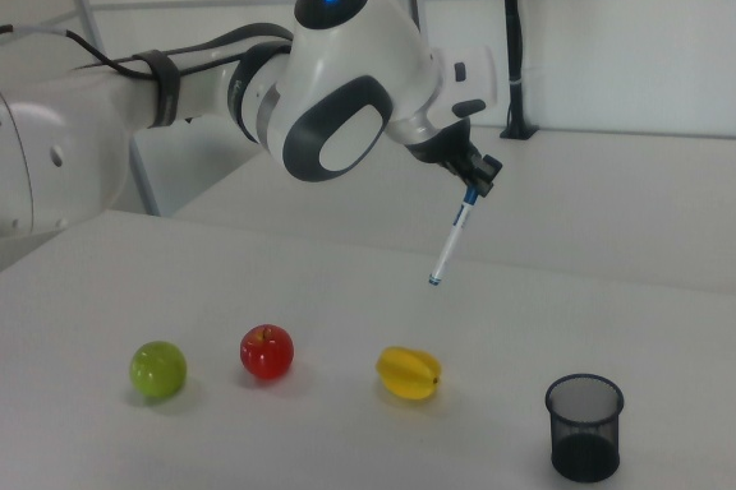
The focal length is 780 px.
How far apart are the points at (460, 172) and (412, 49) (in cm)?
21.1
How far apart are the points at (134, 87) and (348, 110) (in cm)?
18.0
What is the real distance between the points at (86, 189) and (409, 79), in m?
0.303
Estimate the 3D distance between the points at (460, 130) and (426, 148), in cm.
4.1
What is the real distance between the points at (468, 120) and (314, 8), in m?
0.232
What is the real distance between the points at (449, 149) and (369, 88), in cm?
16.1
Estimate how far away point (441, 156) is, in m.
0.821
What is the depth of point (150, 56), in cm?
68.3
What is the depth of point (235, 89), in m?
0.717
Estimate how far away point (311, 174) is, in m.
0.705
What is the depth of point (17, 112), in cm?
52.6
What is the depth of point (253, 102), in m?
0.699
